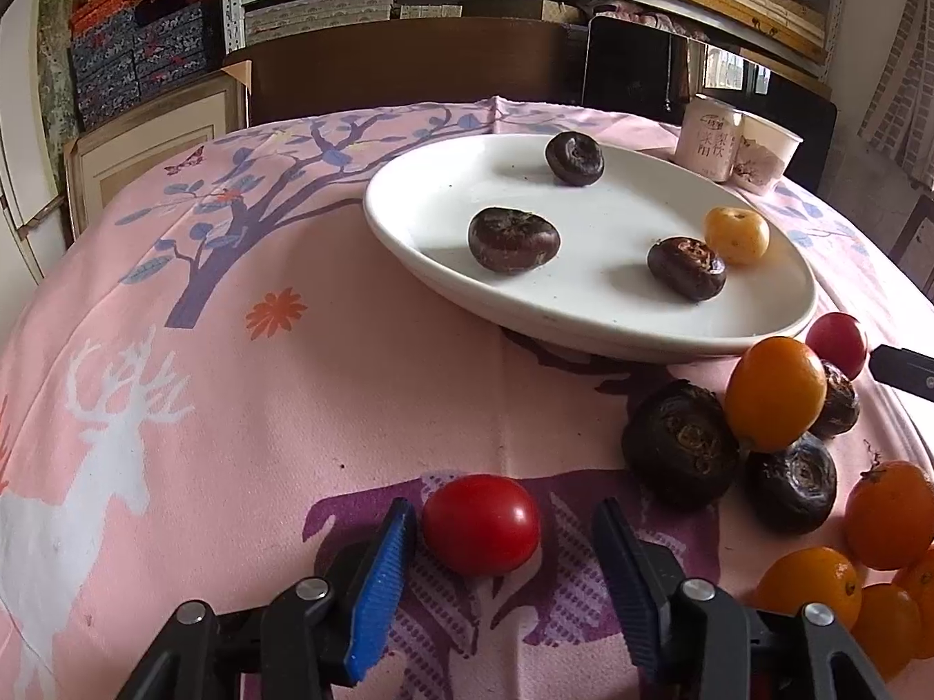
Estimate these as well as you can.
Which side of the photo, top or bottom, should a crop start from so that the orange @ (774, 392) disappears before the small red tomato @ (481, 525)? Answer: top
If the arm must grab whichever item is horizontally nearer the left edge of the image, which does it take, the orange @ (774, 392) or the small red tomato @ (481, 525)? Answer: the small red tomato
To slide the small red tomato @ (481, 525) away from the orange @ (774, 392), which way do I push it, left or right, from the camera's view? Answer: left
